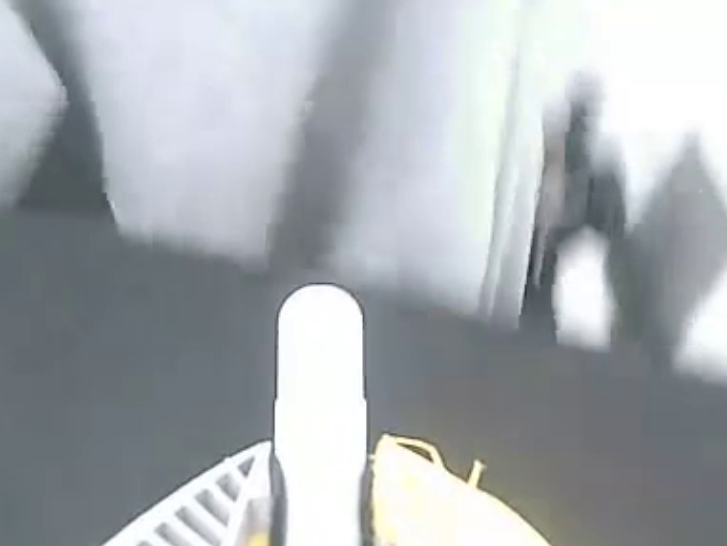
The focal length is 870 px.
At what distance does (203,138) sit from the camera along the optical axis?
21.97 inches

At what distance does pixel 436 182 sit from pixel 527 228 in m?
0.120

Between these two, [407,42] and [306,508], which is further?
[407,42]

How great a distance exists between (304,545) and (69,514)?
19.6cm

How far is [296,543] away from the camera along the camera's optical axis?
126mm

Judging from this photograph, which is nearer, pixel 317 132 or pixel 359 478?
pixel 359 478

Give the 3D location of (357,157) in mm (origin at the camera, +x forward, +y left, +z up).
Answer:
(645, 4, 86)

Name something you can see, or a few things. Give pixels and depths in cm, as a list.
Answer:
- pale stick-like pen [323, 401]: 13.3 cm

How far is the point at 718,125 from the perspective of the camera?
1337 millimetres

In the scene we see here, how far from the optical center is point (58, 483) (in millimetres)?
301

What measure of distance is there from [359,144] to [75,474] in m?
0.385

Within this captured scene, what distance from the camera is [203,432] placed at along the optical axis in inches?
12.95

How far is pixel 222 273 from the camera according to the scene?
1.257 feet

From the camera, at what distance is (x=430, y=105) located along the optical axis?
1.982 ft

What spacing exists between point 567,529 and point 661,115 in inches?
50.52

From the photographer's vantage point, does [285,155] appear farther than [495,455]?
Yes

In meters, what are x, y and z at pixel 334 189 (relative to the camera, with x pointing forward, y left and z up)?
(0.665, 0.022, 0.064)

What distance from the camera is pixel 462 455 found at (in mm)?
356
